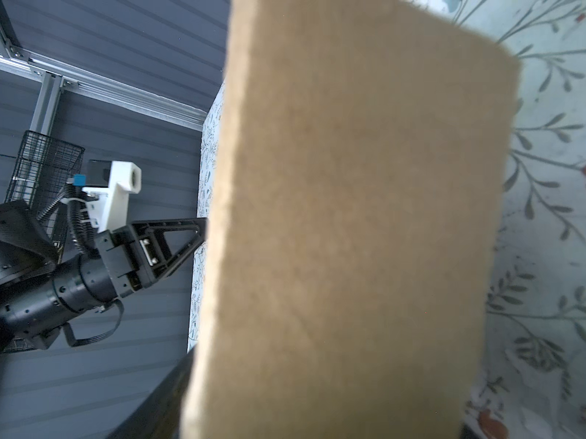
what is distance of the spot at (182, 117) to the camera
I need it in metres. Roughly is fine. 0.79 m.
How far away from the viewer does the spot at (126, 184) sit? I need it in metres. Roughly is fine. 0.28 m.
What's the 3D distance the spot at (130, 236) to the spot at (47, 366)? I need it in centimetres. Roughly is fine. 52 cm.
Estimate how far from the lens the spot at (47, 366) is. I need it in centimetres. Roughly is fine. 53 cm.
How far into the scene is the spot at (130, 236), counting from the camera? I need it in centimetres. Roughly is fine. 26 cm.
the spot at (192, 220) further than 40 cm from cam No.
